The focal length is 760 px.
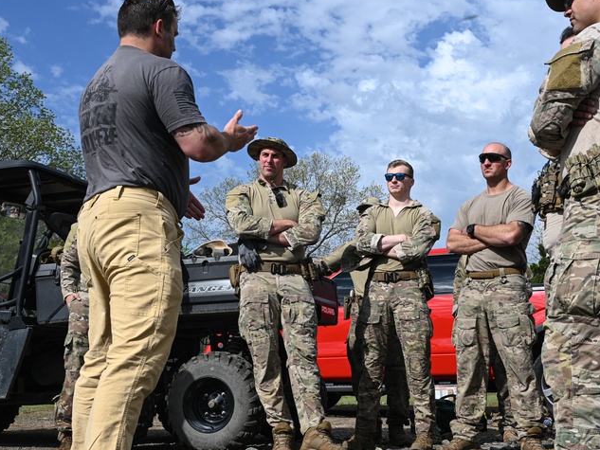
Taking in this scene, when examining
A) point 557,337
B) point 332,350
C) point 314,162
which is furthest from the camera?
point 314,162

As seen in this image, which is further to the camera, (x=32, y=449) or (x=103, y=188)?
(x=32, y=449)

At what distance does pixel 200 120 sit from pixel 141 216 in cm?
48

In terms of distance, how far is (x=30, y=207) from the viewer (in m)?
6.59

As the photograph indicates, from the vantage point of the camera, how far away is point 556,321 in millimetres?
3059

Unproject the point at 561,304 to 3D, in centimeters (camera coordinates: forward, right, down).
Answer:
(301, 104, 32)

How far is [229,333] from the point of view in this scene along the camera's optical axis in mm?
6548

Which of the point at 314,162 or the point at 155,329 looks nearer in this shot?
the point at 155,329

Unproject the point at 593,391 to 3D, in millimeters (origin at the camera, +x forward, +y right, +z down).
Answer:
(2925, 1142, 649)

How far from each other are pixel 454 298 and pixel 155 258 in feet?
11.7

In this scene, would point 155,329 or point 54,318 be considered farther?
point 54,318

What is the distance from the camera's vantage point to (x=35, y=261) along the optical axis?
662 centimetres

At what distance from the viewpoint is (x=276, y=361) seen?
5463mm

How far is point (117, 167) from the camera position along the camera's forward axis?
331 centimetres

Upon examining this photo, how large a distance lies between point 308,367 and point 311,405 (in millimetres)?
275

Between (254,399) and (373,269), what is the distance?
1379mm

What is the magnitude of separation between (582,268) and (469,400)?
2.78 metres

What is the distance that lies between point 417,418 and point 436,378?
10.7ft

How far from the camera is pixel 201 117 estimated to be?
3.27 m

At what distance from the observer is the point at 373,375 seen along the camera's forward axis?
19.2 feet

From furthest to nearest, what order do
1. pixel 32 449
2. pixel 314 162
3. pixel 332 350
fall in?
pixel 314 162 → pixel 332 350 → pixel 32 449

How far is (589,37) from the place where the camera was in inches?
123

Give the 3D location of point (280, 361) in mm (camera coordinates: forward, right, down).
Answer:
(5467, -145, 990)
